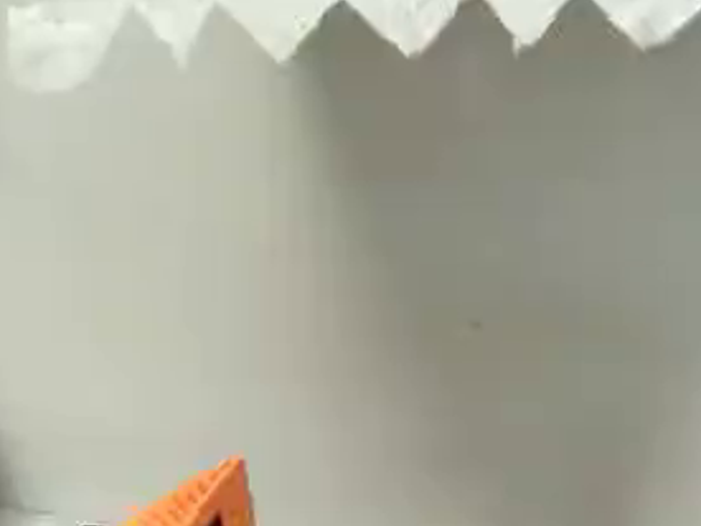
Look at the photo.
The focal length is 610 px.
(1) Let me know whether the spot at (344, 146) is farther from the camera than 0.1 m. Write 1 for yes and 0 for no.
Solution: 1
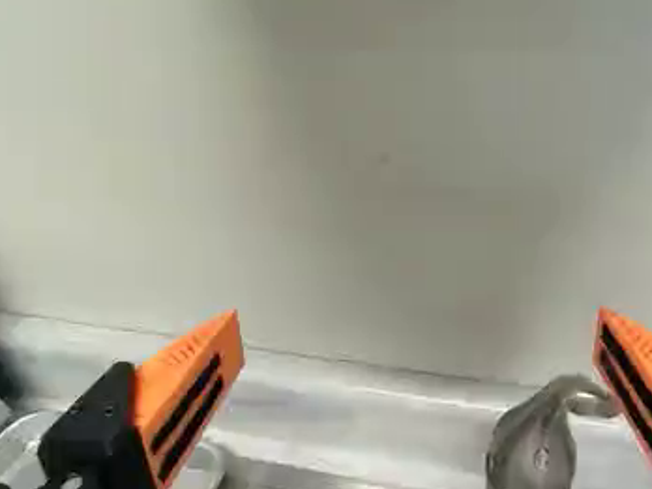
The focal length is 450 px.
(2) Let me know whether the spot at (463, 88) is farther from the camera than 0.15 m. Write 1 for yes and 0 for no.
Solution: 1
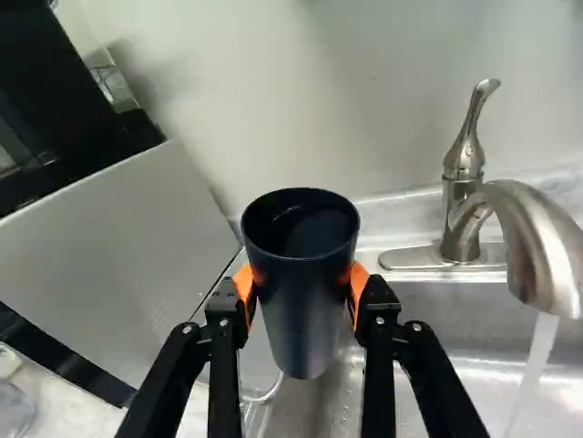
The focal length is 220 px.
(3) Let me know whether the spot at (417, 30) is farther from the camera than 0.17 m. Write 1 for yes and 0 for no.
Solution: 1
